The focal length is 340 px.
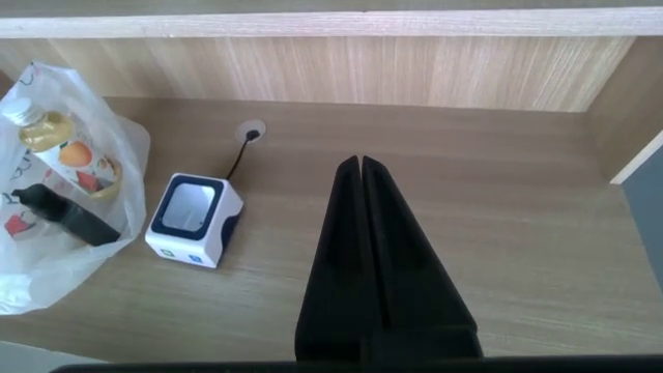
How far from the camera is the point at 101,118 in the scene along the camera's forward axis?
54.6cm

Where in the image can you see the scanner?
(192, 217)

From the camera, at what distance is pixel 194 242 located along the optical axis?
415 millimetres

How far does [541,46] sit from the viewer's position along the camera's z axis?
44.9 cm

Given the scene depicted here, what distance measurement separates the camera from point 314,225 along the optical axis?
474 millimetres

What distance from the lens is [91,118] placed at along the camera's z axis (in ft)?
1.742

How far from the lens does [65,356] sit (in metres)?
0.400

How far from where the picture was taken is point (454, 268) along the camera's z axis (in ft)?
1.385
